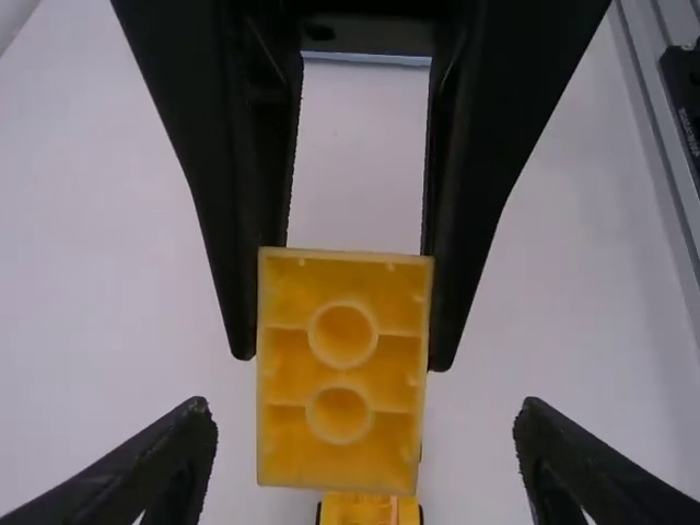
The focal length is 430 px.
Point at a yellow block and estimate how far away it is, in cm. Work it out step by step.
Position in the image: (343, 316)
Edge pixels: (333, 489), (346, 252)
Size in the image = √((346 - 333)² + (489 - 252)²) = 237 px
True size ≈ 4.8 cm
Distance = focal length × true size / size in the image = 430 × 4.8 / 237 = 8.7 cm
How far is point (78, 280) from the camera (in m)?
0.34
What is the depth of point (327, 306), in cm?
7.9
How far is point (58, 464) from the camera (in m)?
0.28
